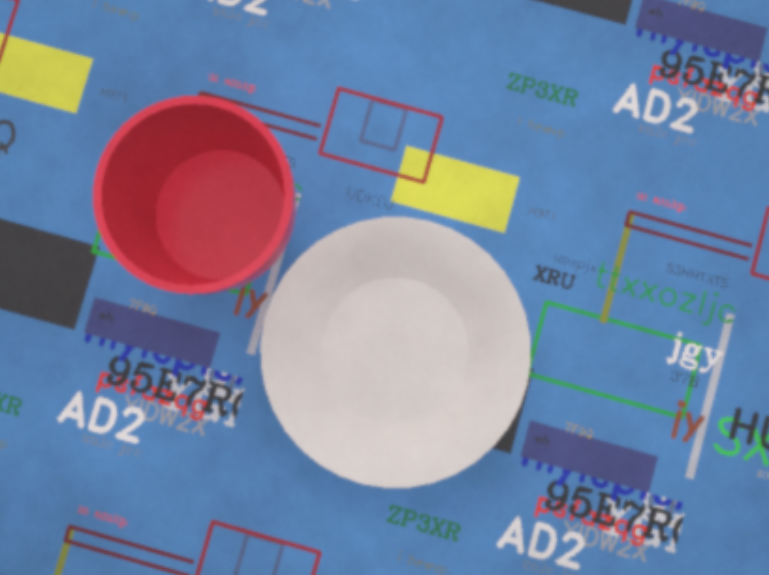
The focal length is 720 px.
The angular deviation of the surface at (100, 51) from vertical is 90 deg.
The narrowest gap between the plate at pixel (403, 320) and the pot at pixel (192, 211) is 0.3 inches.
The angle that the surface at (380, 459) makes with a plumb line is 60 deg.
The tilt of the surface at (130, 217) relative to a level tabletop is 83 deg.
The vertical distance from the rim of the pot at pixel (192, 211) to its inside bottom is 2.6 inches.
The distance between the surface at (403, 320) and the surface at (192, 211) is 5.8 inches.
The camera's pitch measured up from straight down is 4 deg.
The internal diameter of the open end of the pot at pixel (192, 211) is 3.8 inches.
